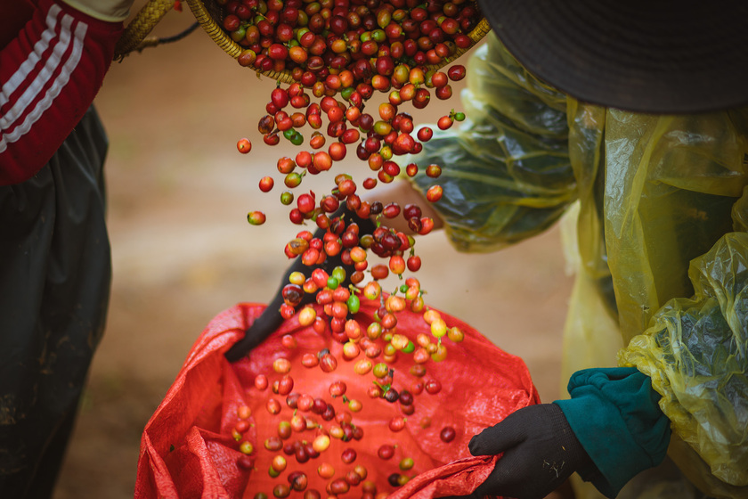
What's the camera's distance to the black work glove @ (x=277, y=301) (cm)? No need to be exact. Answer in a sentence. The camera is 82 centimeters from the black work glove @ (x=277, y=301).
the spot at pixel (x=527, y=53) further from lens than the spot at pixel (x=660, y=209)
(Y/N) N.
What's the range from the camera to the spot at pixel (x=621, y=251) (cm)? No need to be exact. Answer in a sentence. Its depth is about 76 centimeters.
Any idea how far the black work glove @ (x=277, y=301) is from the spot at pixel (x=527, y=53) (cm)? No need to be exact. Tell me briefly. roughly 36 centimeters
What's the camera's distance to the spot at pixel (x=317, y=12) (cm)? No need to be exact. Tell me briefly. Roughly 74 centimeters from the viewpoint.
